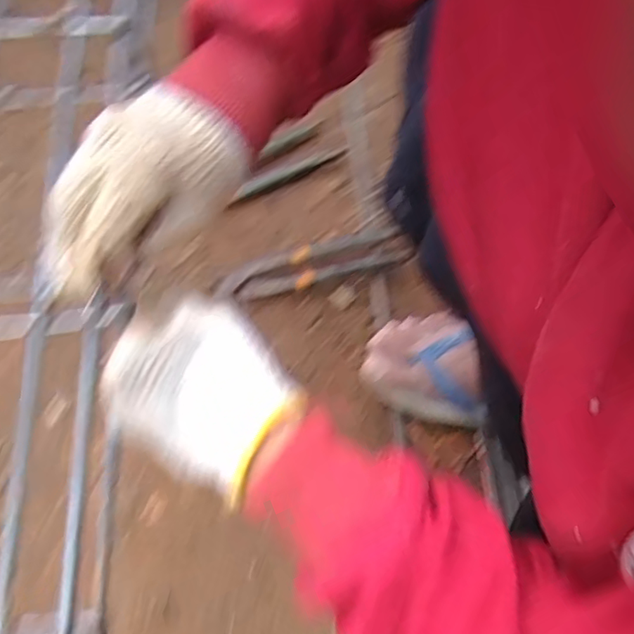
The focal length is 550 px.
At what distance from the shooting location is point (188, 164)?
279 millimetres

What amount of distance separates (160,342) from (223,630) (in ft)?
1.140

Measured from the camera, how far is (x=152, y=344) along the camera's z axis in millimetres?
273

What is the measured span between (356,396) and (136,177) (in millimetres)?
375

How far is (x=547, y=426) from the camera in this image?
0.238 m

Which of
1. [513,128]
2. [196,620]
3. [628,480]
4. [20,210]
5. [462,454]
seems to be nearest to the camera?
[628,480]

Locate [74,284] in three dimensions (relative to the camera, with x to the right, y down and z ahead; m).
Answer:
(-0.126, -0.017, 0.285)

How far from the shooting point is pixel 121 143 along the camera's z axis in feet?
0.877

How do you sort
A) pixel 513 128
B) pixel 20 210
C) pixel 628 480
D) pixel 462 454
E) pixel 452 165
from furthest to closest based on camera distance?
1. pixel 20 210
2. pixel 462 454
3. pixel 452 165
4. pixel 513 128
5. pixel 628 480

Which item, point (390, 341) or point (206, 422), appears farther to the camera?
point (390, 341)

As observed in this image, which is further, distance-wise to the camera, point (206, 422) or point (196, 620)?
point (196, 620)

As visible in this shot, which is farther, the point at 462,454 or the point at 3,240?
the point at 3,240

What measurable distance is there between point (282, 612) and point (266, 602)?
1.8 centimetres

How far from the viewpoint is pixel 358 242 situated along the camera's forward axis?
61.9 cm

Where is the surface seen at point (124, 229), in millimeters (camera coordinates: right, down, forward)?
(-97, -44, 277)

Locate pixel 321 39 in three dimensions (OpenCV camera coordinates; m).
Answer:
(0.003, -0.155, 0.305)

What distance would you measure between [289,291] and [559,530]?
0.412 metres

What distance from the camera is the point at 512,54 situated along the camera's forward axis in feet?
0.702

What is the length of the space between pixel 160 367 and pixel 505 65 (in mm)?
199

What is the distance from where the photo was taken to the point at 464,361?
538mm

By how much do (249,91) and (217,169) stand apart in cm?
4.6

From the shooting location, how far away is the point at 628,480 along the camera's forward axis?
0.196 metres

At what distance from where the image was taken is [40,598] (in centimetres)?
49.9
